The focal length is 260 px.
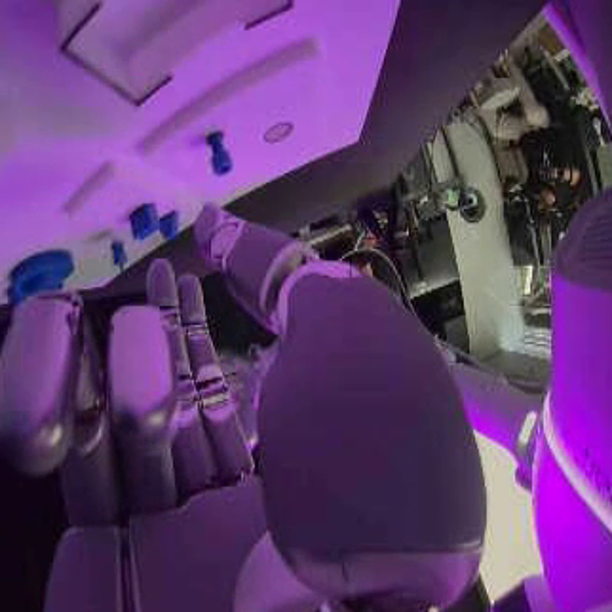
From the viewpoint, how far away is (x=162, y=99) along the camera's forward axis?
10.1 centimetres

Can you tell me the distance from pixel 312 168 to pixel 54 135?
0.267m

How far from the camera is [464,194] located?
4.281ft

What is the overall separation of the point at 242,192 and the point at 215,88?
0.162m

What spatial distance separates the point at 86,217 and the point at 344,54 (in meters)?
0.200

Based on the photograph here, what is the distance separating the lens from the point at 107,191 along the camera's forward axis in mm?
133

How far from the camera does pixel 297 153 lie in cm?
23.6

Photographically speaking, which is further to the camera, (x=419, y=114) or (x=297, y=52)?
(x=419, y=114)

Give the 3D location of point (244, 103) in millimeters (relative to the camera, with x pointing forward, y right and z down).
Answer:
(130, -32, -95)

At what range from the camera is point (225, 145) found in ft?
0.529

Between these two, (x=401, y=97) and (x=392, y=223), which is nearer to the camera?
(x=401, y=97)

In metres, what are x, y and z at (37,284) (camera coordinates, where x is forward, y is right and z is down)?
(0.145, -0.234, -0.022)

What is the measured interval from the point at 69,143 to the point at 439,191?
1.586m

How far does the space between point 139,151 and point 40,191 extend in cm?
6.4

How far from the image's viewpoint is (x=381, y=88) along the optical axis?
183mm

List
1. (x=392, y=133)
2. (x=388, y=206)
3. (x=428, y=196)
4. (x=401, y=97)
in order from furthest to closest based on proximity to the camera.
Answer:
(x=428, y=196) → (x=388, y=206) → (x=392, y=133) → (x=401, y=97)

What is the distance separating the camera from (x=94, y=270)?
24.6 centimetres

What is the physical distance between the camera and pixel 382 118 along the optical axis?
0.239 meters

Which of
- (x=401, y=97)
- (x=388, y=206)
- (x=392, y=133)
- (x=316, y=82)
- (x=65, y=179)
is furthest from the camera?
(x=388, y=206)

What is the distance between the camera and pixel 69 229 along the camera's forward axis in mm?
141

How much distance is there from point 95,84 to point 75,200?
3.37 inches

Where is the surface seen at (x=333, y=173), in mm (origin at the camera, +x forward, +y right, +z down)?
(355, 43, -151)

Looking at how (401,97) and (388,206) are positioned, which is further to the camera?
(388,206)
